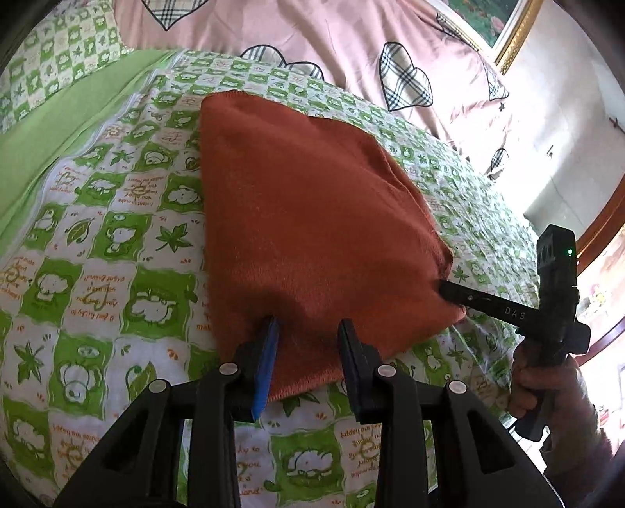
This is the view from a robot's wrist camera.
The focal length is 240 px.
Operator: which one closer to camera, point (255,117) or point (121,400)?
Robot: point (121,400)
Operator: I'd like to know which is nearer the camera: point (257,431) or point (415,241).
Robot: point (257,431)
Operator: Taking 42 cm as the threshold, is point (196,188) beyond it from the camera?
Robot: no
